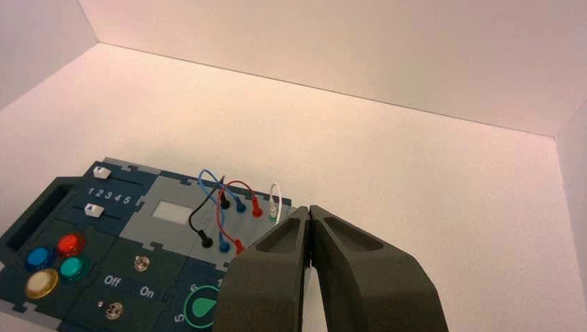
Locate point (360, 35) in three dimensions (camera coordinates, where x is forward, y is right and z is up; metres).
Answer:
(0.566, 0.126, 0.247)

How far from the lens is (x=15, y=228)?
38.5cm

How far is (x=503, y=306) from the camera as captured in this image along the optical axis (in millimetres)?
392

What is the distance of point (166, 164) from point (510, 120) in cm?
66.3

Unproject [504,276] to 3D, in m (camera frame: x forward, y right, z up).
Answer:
(0.416, 0.294, -0.155)

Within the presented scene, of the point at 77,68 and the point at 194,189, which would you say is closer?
the point at 194,189

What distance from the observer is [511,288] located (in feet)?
1.333

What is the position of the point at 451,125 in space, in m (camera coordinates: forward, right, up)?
(0.602, 0.317, 0.081)

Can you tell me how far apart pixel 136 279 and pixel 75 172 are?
32.4cm

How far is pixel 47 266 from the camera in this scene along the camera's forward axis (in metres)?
0.353

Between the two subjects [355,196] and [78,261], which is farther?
[355,196]

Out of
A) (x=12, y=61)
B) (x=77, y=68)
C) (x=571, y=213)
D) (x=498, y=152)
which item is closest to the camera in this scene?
(x=571, y=213)

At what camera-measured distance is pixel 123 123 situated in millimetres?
625

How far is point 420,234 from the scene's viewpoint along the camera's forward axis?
458 mm

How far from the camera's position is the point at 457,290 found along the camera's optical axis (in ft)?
1.330

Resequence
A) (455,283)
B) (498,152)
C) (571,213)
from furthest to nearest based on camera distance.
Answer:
(498,152) → (571,213) → (455,283)

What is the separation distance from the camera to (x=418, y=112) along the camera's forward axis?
2.059ft

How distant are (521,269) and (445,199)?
138 millimetres

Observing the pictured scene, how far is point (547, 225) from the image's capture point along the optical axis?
463mm

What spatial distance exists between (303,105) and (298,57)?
10.6 cm

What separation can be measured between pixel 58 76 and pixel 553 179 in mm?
1086

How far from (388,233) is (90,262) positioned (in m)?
0.403
